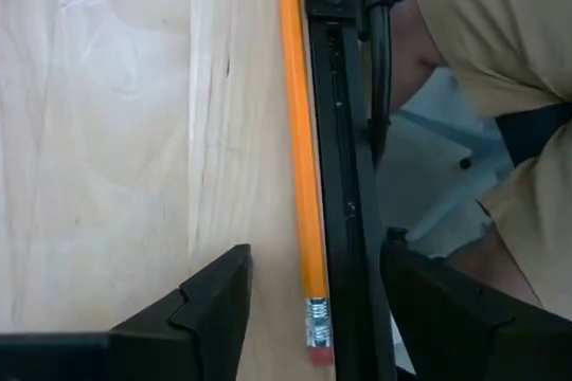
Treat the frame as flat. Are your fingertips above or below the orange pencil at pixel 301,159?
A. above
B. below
B
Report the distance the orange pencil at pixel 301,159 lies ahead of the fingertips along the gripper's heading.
11 millimeters
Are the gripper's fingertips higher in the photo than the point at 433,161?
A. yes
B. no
B
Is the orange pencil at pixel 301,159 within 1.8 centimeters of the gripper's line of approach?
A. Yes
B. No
B
